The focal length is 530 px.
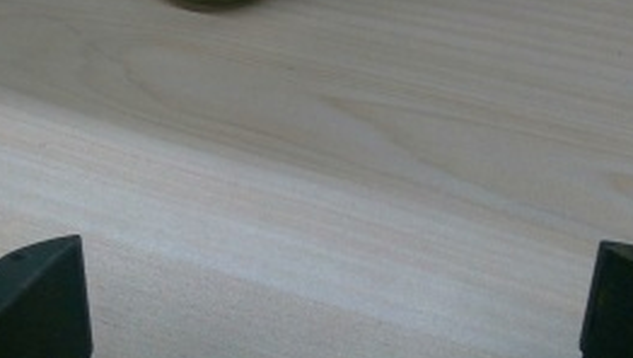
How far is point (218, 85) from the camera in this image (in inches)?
8.89

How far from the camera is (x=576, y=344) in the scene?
165mm

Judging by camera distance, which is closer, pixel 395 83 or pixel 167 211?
pixel 167 211

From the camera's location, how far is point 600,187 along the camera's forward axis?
0.678 feet

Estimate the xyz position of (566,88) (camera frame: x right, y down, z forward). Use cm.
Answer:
(11.0, -3.9, 24.1)

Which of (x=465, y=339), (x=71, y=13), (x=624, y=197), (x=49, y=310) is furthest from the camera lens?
(x=71, y=13)

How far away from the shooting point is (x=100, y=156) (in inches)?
7.72

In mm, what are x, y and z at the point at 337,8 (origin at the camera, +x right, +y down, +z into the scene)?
(10, -84, 268)

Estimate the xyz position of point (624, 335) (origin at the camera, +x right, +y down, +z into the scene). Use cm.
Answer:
(5.2, 2.6, 9.0)

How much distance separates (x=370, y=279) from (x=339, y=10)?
0.487 feet

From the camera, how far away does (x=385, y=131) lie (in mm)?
217

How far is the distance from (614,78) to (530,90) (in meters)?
0.042

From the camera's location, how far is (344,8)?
0.269 metres

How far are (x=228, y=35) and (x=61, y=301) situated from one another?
0.190 metres

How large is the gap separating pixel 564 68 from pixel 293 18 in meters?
0.127

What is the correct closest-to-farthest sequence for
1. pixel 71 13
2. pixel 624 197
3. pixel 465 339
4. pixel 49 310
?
pixel 49 310, pixel 465 339, pixel 624 197, pixel 71 13

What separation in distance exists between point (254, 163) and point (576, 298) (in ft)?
0.397

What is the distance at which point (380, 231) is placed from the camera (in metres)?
0.186

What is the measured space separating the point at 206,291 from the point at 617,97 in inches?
7.69

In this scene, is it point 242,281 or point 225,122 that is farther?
point 225,122

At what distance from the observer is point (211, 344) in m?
0.154

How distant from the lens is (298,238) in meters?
0.181

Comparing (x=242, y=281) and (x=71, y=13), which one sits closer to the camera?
(x=242, y=281)
